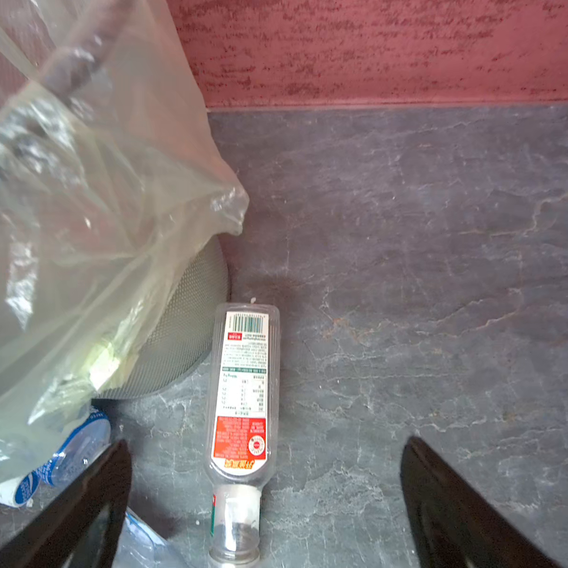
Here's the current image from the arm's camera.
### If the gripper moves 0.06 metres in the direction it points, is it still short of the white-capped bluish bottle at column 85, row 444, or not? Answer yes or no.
Yes

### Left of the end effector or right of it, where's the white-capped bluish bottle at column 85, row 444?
Going by the photo, left.

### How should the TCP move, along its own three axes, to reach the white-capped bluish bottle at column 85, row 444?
It's 0.151 metres left, 0.161 metres down and 0.127 metres forward.

